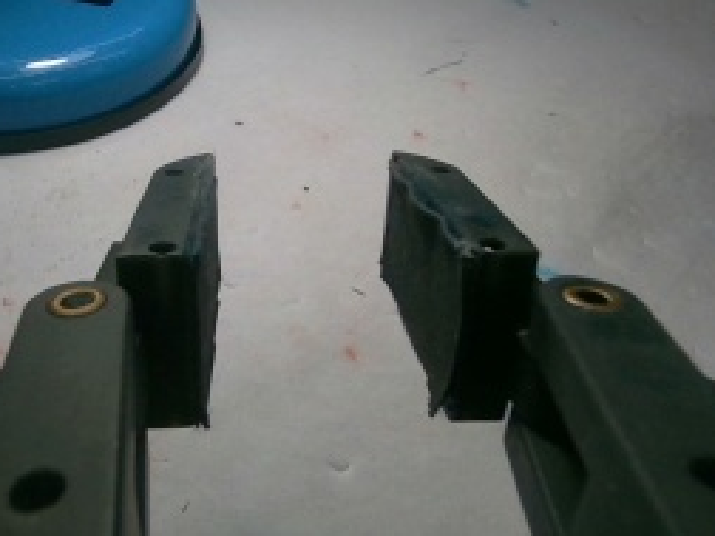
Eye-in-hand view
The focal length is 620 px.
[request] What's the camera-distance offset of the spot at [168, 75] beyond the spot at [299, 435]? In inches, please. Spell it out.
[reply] Three inches
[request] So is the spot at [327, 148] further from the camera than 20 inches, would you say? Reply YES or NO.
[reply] NO
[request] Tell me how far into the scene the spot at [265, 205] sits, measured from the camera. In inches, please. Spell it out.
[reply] Seven inches
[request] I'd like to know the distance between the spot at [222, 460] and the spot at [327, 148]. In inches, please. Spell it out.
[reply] Five inches
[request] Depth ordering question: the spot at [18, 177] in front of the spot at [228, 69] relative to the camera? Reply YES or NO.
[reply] YES
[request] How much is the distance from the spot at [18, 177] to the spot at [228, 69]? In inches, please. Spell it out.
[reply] Four inches
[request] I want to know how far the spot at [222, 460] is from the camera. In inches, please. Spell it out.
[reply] Five inches
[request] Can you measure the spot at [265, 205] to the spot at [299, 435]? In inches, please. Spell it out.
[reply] Three inches
